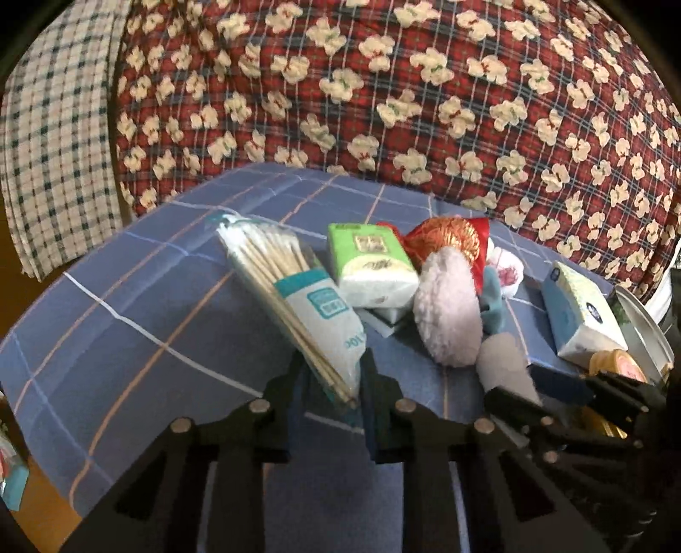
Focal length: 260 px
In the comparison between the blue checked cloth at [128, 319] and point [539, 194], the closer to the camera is the blue checked cloth at [128, 319].
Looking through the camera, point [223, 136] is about 49 cm away.
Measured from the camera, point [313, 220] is 30 cm away.
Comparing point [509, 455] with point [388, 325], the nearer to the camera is point [509, 455].
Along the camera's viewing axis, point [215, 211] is 29 cm out.
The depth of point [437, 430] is 7 cm.
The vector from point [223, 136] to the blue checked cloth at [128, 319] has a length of 52 cm.
